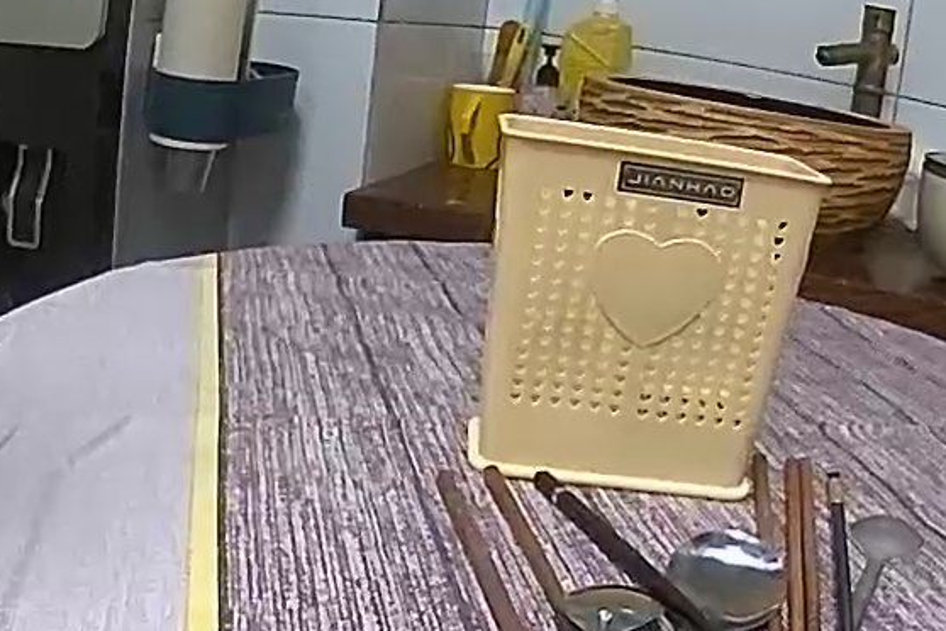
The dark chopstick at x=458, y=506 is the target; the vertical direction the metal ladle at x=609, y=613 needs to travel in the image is up.
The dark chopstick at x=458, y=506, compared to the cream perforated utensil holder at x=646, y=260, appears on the left side in the image.
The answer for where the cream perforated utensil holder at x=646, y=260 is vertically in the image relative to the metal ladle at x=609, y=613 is up.
